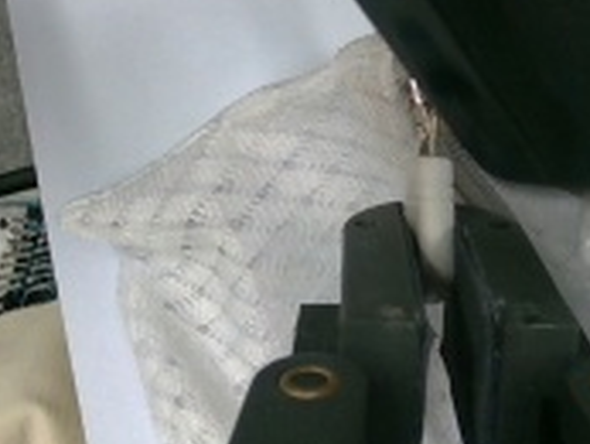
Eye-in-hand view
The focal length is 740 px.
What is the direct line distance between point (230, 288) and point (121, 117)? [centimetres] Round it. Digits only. 5
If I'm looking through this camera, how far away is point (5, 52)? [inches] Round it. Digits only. 44
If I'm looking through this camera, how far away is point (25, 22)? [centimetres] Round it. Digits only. 17
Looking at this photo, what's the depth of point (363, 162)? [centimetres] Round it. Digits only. 14
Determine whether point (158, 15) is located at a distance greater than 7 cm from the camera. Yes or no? yes
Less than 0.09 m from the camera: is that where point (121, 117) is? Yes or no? no
